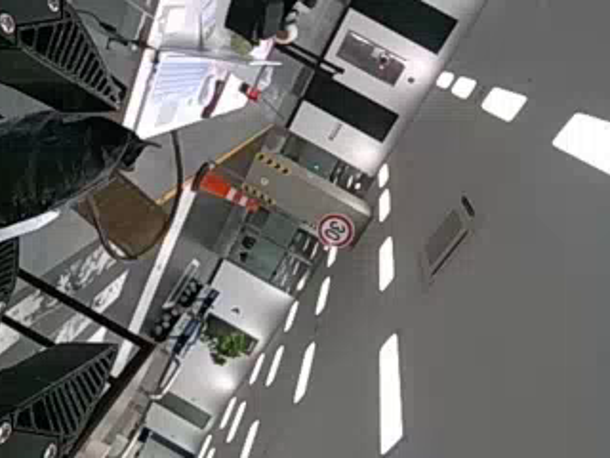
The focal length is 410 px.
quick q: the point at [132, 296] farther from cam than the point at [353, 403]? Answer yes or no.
Yes
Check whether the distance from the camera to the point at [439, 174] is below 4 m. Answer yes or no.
No
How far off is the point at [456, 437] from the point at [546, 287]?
1.06 m
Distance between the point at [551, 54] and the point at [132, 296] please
5.25 m
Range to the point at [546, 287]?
2.56 m
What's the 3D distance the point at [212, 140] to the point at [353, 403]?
3.44 m
